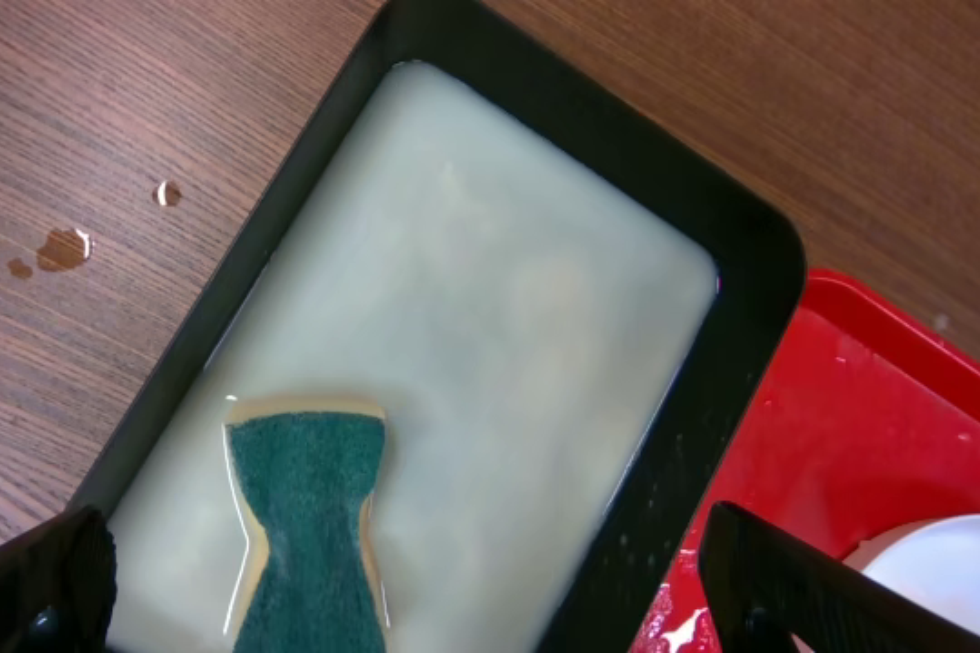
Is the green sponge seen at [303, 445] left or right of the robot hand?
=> left
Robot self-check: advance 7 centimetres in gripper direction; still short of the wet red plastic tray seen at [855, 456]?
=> Yes
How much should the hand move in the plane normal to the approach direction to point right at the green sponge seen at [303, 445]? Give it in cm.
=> 3.4 to the left; 4.9 down
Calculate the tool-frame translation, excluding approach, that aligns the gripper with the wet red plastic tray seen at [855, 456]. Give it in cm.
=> 20.6 to the right; 9.8 down
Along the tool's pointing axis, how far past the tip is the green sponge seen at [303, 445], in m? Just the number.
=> 0.088
